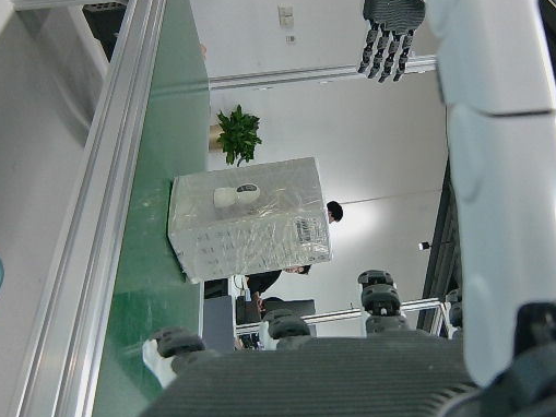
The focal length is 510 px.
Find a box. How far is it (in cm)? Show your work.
Position in the image: (246, 219)
Edge pixels: (168, 232), (325, 207)
Apparent span = √((325 - 168)² + (232 - 207)²) = 159 px
Actual span ≈ 19.5 cm
Distance from the camera = focal length × actual span / apparent span = 510 × 19.5 / 159 = 62.5 cm
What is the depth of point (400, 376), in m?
0.19
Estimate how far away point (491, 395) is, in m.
0.18
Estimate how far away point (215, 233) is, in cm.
62.6
